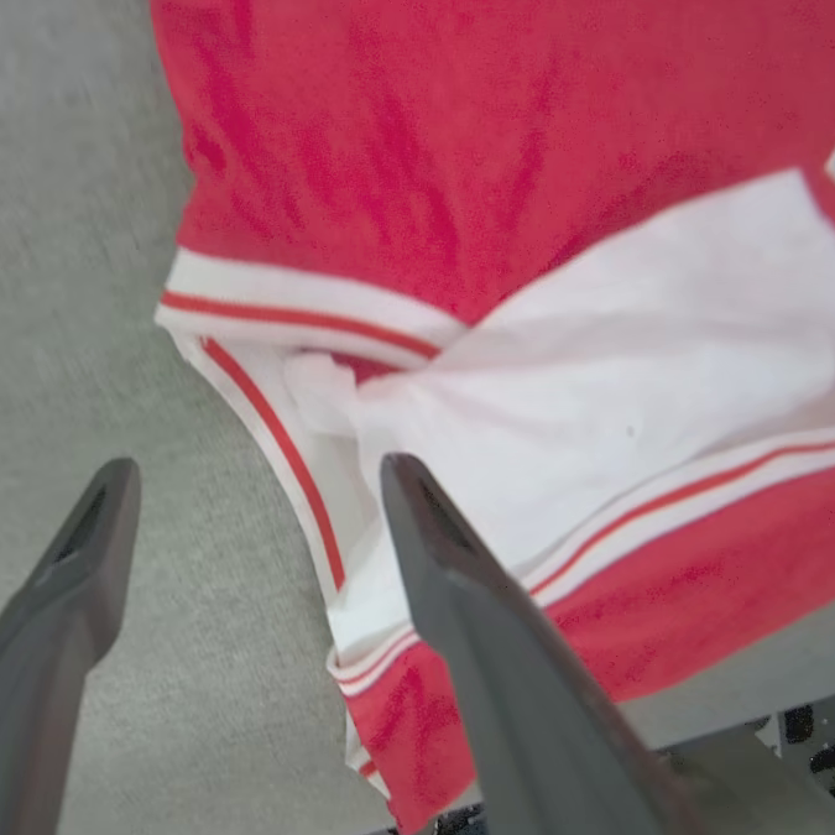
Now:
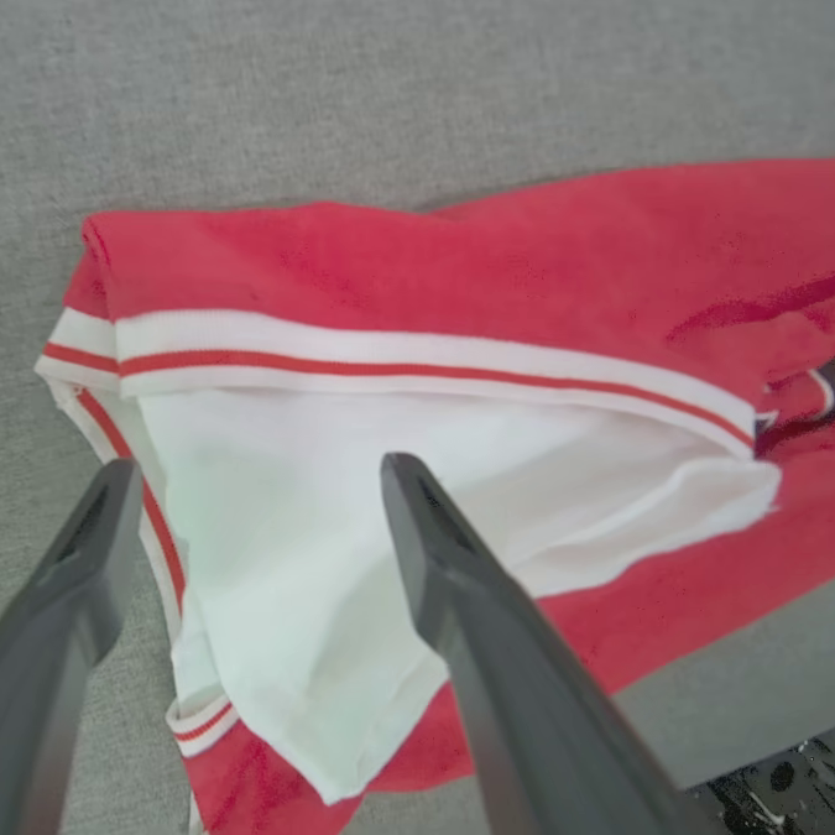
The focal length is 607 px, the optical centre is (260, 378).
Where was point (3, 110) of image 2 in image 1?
[77, 14]
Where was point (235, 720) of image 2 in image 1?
[385, 659]
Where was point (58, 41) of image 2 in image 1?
out of view
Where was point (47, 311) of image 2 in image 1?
[155, 248]
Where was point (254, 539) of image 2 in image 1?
hidden
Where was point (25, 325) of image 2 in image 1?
[134, 267]
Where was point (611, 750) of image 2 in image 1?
on the gripper
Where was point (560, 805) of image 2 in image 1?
on the gripper
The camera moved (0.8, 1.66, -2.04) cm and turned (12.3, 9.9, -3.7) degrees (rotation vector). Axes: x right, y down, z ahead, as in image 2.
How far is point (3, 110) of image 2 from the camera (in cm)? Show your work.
Match in image 1: (77, 14)
Lens distortion: small
Corrected for the turn = (77, 14) rotated by (-12.3, -9.9, 3.7) degrees = (0, 143)
Parallax in y = 143 - 110 = 33 px
Pixels from centre = 143 - 378 = -235 px
Depth = (focal length * move down - pixels from centre * move ahead) / parallax = (607 * 1.66 - (-235) * (-2.04)) / 33 = (1007.62 - 479.4) / 33 = 528.22 / 33 = 16.0 cm
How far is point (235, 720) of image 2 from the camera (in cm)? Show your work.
Match in image 1: (385, 659)
Lens distortion: small
Corrected for the turn = (385, 659) rotated by (-12.3, -9.9, 3.7) degrees = (263, 835)
Parallax in y = 835 - 720 = 115 px
Pixels from centre = 835 - 378 = 457 px
Depth = (focal length * move down - pixels from centre * move ahead) / parallax = (607 * 1.66 - 457 * (-2.04)) / 115 = (1007.62 - (-932.28)) / 115 = 1939.9 / 115 = 16.9 cm
